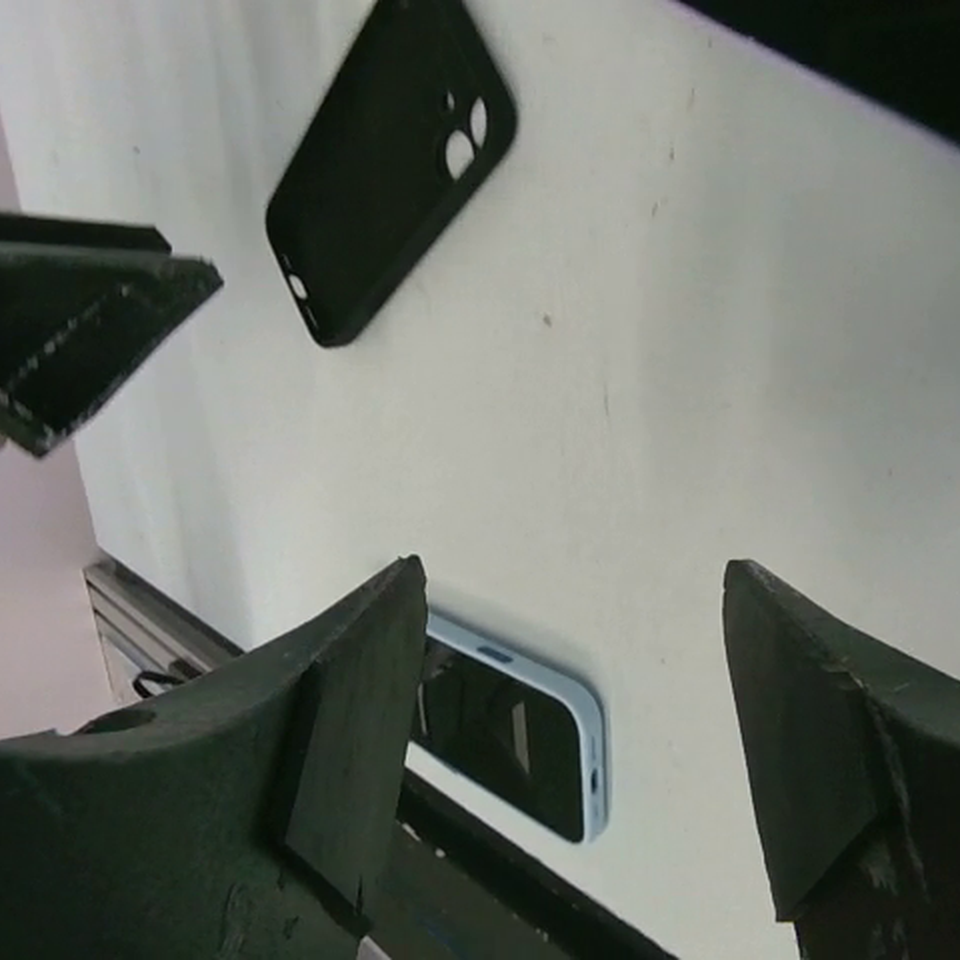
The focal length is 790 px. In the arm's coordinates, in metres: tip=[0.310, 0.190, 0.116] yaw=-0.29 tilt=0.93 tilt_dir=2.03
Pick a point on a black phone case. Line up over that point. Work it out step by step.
Black phone case: pixel (365, 199)
Where the gripper would land: (814, 478)
Error right in the image ≈ -0.192 m
Error up in the image ≈ 0.086 m
Image right, in the arm's axes = (cos(yaw), sin(yaw)) = (cos(-0.29), sin(-0.29)) = (0.958, -0.286)
Image up, in the arm's axes = (-sin(yaw), cos(yaw)) = (0.286, 0.958)
Move = error right × image right + error up × image up = -0.192 × (0.958, -0.286) + 0.086 × (0.286, 0.958) = (-0.159, 0.137) m
New position = tip + move = (0.310, 0.190) + (-0.159, 0.137) = (0.151, 0.327) m
Distance to move = √((-0.159)² + 0.137²) = 0.210 m
Lined up to begin with (within 0.02 m)? 0.210 ≥ 0.02, so no
